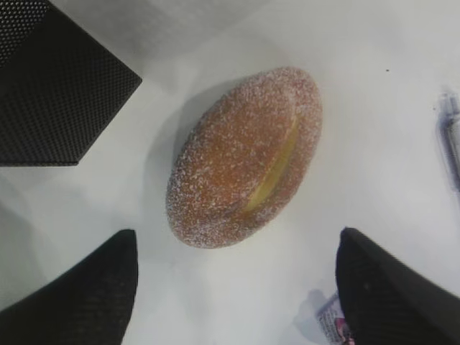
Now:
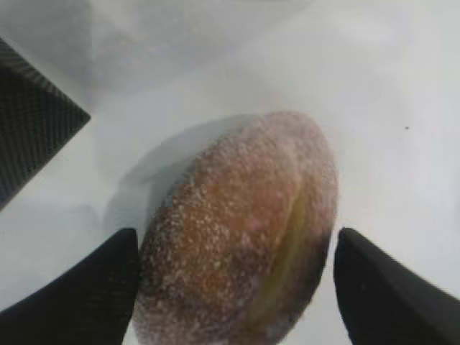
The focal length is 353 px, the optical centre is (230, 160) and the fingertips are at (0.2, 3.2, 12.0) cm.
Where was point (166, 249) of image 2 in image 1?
[200, 152]
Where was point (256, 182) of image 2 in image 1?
[265, 115]
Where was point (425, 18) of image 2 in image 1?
out of view
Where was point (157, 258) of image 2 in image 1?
[193, 157]
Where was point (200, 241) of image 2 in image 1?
[223, 150]
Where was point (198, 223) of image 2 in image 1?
[223, 137]
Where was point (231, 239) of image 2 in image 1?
[244, 151]
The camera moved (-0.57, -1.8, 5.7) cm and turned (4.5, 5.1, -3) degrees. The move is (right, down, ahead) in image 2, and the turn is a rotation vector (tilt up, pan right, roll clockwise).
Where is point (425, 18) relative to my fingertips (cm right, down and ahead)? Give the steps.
In image 1: out of view, so can't triangulate
Depth by eye ≈ 18.1 cm
Right of the camera = (x − centre x) × depth / focal length = (425 − 230) × 18.1 / 353 = 10.0 cm
Down from the camera = (y − centre y) × depth / focal length = (18 − 160) × 18.1 / 353 = -7.3 cm
From the fingertips = (right, down, depth) − fingertips = (10.0, -7.3, 18.1) − (0.2, 3.2, 12.0) = (9.8, -10.5, 6.1) cm
Between the fingers? no
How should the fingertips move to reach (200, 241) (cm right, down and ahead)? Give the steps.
In image 1: (223, 150)
Lens distortion: small
Without the rotation = (223, 150) rotated by (-4.5, -5.1, 3) degrees = (191, 177)
Parallax in y = 177 − 241 = -64 px
Pixels from centre = 177 − 160 = 17 px
Depth = (focal length × move down − pixels from centre × move ahead) / parallax = (353 × (-1.8) − 17 × 5.7) / (-64) = (-635.4 − 96.9) / (-64) = -732.3 / (-64) = 11.4 cm
Right of the camera = (x − centre x) × depth / focal length = (200 − 230) × 11.4 / 353 = -1.0 cm
Down from the camera = (y − centre y) × depth / focal length = (241 − 160) × 11.4 / 353 = 2.6 cm
From the fingertips = (right, down, depth) − fingertips = (-1.0, 2.6, 11.4) − (0.2, 3.2, 12.0) = (-1.2, -0.6, -0.6) cm
Between the fingers? yes
